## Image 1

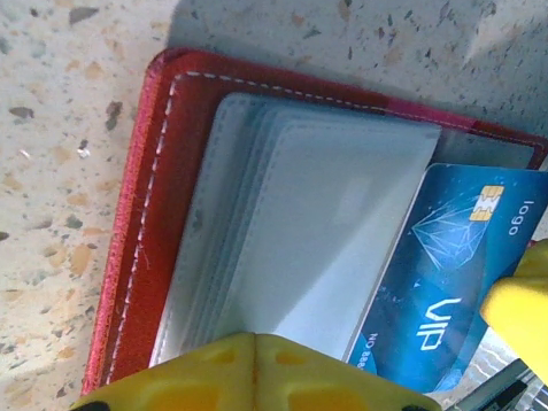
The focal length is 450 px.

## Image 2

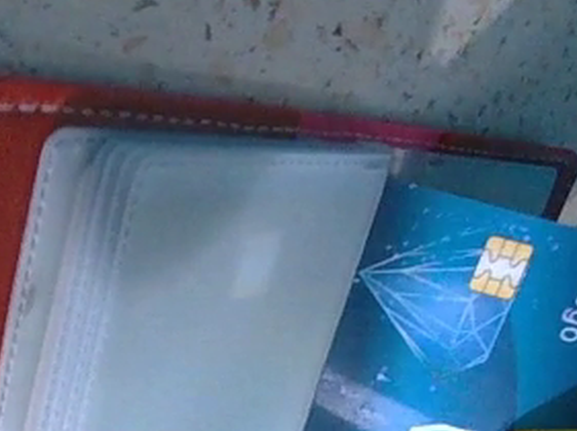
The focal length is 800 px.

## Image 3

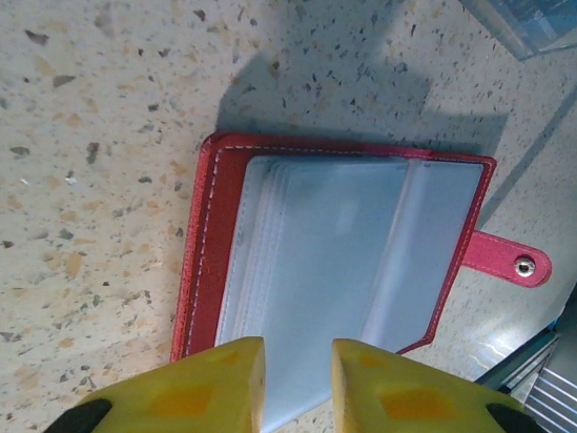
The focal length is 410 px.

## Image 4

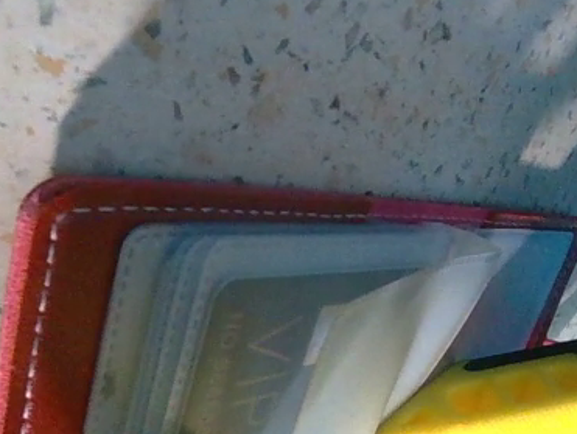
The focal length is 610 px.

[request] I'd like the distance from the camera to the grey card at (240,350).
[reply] Estimated at 0.089 metres.
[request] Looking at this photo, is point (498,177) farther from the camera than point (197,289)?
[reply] yes
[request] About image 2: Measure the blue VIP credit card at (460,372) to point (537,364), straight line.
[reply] approx 0.013 metres
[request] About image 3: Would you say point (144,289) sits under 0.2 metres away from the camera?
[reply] yes
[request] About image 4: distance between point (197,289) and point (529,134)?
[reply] Around 0.091 metres, point to point.
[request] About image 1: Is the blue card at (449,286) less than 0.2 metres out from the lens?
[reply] yes
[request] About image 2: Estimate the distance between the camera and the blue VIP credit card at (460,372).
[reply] Roughly 0.149 metres from the viewpoint.
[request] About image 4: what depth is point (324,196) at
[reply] Roughly 0.097 metres from the viewpoint.
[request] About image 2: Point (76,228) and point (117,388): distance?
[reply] Best guess: 0.024 metres.
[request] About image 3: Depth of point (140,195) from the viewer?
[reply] Depth: 0.091 metres.
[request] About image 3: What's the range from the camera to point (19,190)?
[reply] 0.075 metres.
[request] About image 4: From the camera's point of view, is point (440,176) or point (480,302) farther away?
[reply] Point (480,302), I'd say.
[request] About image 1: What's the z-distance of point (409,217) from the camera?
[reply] It's 0.114 metres away.
